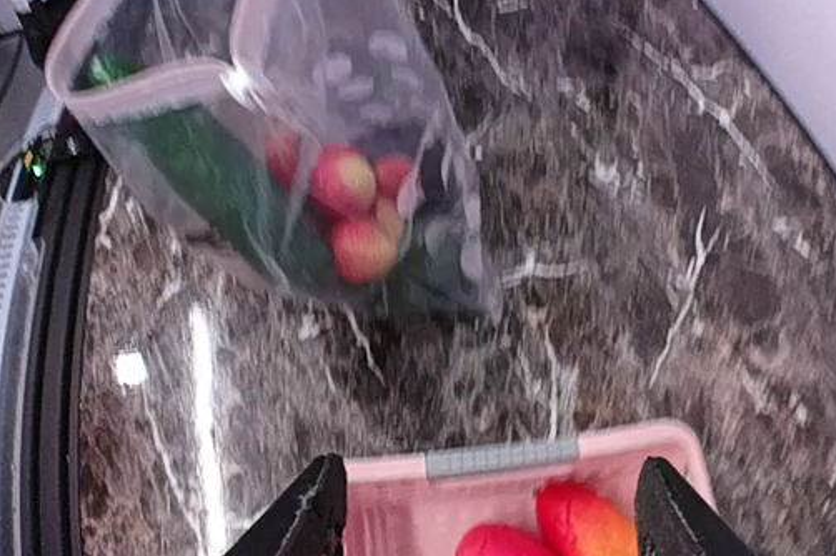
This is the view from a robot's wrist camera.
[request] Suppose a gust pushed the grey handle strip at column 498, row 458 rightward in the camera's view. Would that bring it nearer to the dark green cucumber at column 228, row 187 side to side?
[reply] no
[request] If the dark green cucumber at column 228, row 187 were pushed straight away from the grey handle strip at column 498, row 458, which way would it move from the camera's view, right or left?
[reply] left
